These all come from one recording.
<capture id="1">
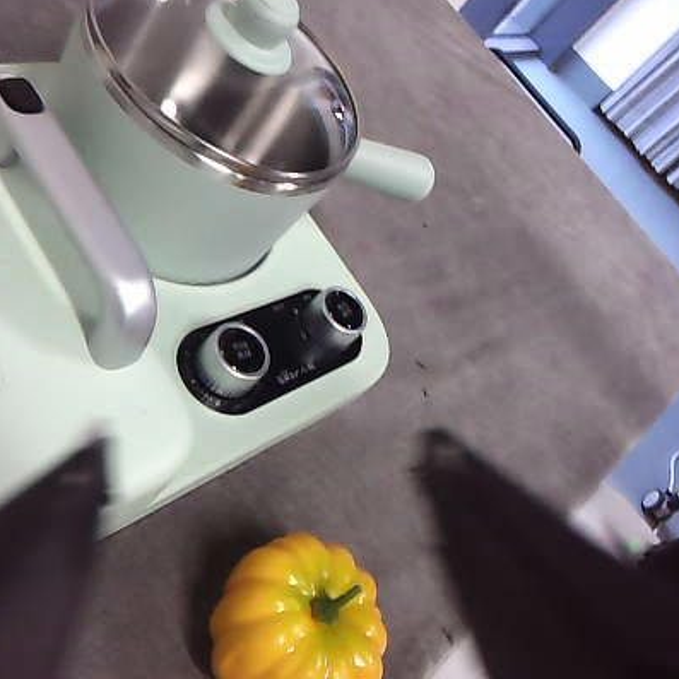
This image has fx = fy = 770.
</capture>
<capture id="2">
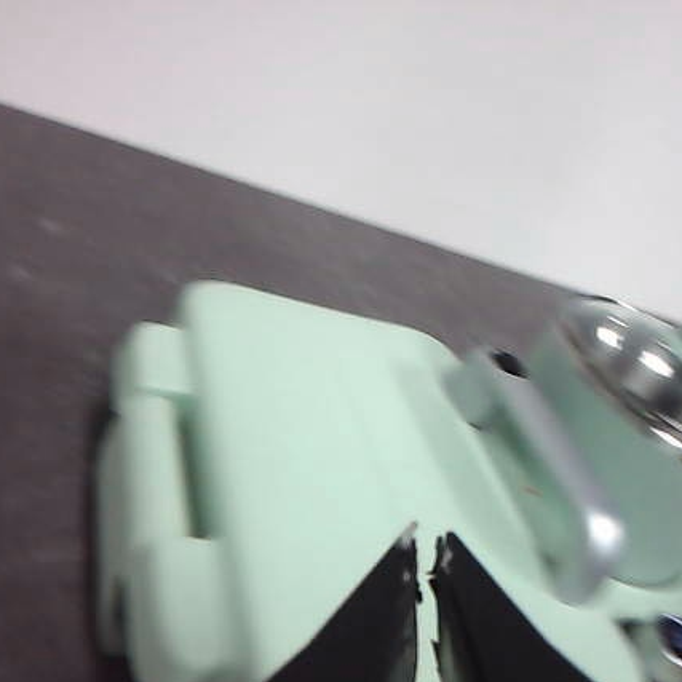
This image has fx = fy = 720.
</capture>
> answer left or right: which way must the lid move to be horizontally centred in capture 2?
left
